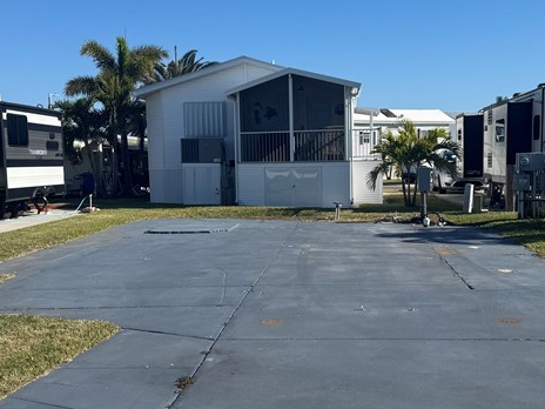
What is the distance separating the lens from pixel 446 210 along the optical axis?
935 inches

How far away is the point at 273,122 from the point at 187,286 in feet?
60.8

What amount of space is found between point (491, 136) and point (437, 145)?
2.85 m

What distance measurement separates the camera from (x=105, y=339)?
7551 millimetres

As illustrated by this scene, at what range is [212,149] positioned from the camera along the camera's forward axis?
30195 millimetres

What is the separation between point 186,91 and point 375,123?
55.0 feet

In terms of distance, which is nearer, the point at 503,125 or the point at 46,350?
the point at 46,350

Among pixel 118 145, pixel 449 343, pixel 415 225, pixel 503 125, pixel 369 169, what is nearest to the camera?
pixel 449 343

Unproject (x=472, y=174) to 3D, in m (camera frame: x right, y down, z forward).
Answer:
(8.28, -1.23, 30.22)

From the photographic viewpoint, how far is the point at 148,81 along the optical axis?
3655 cm

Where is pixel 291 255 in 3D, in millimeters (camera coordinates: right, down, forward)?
(366, 945, 13573)

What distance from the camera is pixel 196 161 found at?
30.2 meters

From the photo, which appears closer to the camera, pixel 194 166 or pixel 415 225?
pixel 415 225

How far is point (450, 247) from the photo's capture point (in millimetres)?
14297

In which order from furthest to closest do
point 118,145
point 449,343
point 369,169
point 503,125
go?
1. point 118,145
2. point 369,169
3. point 503,125
4. point 449,343

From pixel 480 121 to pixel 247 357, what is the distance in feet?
83.0

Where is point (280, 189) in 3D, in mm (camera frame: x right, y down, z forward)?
(308, -537, 27694)

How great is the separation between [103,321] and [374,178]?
64.4 feet

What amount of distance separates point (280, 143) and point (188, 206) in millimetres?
4277

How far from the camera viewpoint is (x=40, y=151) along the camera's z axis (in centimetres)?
2339

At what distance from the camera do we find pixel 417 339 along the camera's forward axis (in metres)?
7.18

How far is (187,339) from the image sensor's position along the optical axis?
24.5 feet

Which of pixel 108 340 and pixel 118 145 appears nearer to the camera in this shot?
pixel 108 340
